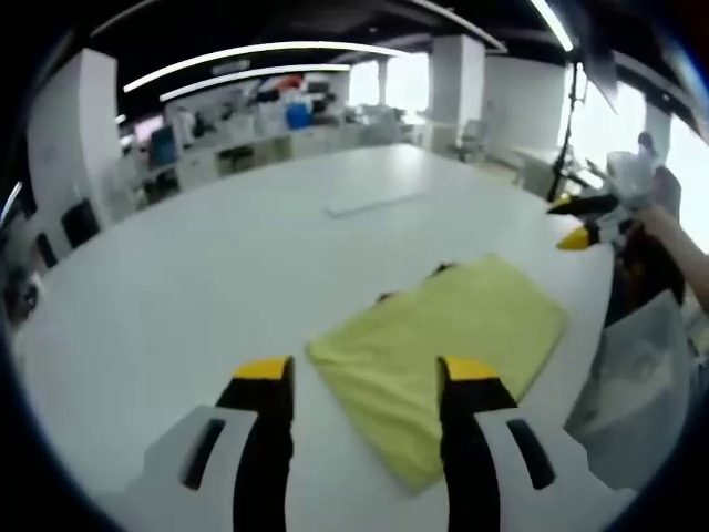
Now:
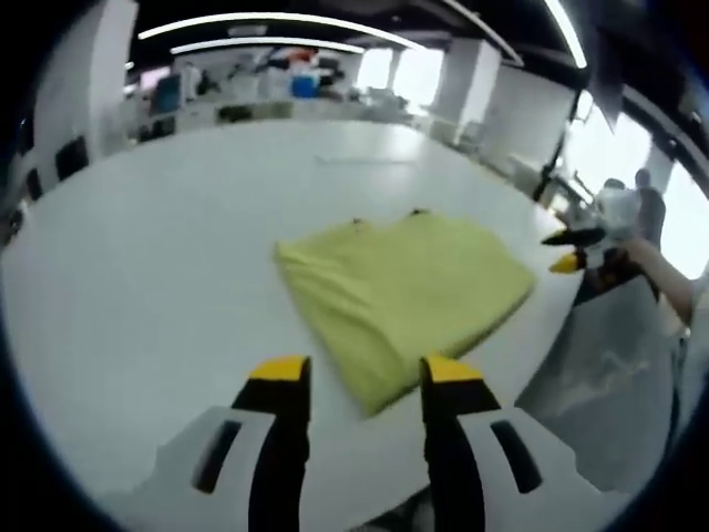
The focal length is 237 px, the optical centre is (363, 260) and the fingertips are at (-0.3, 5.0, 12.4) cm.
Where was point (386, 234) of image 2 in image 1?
[414, 301]
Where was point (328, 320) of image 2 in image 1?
[375, 425]
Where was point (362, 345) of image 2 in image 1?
[408, 445]
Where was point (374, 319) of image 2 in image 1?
[415, 415]
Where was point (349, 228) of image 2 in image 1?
[377, 307]
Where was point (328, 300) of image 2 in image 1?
[373, 406]
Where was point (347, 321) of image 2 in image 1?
[391, 424]
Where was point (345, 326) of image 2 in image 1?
[390, 429]
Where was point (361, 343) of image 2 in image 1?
[407, 443]
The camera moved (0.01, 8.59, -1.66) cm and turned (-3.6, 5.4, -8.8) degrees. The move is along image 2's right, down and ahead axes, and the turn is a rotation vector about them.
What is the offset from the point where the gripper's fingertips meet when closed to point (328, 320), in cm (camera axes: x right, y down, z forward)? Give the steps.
Same point in image 1: (375, 425)
Lens distortion: too large to triangulate
Depth by eye ≈ 20.8 cm
Right of the camera ≈ -3.2 cm
Down from the camera ≈ 5.5 cm
From the fingertips = (right, down, depth) − fingertips = (-3.2, 5.5, 20.8) − (-0.3, 5.0, 12.4) = (-2.9, 0.5, 8.4) cm
Between the fingers? no
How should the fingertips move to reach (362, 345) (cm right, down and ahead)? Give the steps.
Same point in image 1: (408, 445)
Lens distortion: too large to triangulate
Depth by eye ≈ 19.5 cm
Right of the camera ≈ -0.1 cm
Down from the camera ≈ 7.3 cm
From the fingertips = (right, down, depth) − fingertips = (-0.1, 7.3, 19.5) − (-0.3, 5.0, 12.4) = (0.2, 2.3, 7.1) cm
Between the fingers? no
